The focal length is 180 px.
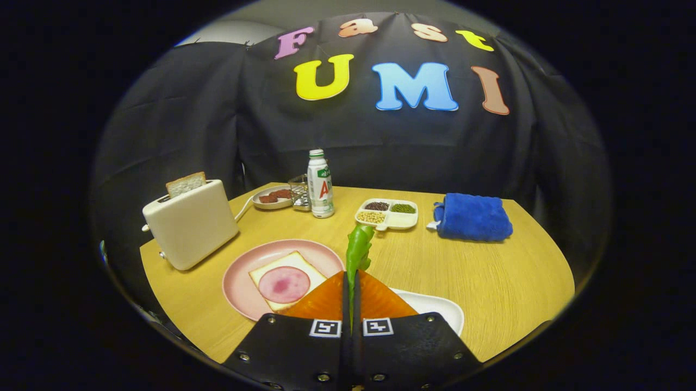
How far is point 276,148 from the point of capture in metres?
0.848

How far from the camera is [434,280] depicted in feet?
0.812

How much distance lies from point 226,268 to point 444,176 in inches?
32.91

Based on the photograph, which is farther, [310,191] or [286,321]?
[310,191]

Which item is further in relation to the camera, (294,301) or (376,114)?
(376,114)

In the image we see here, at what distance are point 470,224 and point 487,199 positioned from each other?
0.392 ft

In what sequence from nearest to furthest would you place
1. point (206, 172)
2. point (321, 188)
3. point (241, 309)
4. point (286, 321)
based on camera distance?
1. point (286, 321)
2. point (241, 309)
3. point (321, 188)
4. point (206, 172)

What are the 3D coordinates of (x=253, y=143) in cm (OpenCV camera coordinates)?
(-57.8, -39.3, 86.7)

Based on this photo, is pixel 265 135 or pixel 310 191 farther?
pixel 265 135

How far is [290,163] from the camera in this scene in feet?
2.836

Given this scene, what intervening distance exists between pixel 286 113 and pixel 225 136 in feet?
1.378

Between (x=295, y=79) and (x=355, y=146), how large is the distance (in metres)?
0.560

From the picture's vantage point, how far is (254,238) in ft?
1.331

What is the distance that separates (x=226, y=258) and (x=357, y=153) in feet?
2.208

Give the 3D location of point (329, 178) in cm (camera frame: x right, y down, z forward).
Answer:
(-6.6, -7.4, 48.2)

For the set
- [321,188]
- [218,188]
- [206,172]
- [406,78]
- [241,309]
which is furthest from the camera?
[206,172]

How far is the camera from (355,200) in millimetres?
626

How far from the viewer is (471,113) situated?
542 millimetres

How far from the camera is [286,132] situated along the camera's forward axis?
2.635 ft

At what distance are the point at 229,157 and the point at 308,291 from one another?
41.03 inches

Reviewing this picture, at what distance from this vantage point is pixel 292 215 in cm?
52.6

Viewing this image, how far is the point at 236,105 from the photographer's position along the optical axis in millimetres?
772

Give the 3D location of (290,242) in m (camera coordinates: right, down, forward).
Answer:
(-0.127, 0.093, 0.337)
